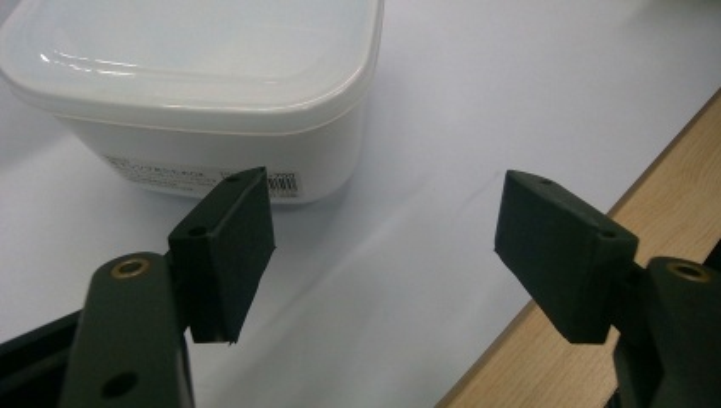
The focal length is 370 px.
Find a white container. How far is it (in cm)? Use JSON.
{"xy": [203, 89], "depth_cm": 10.0}
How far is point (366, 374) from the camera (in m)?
0.126
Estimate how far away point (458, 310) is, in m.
0.137
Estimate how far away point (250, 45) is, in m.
0.109
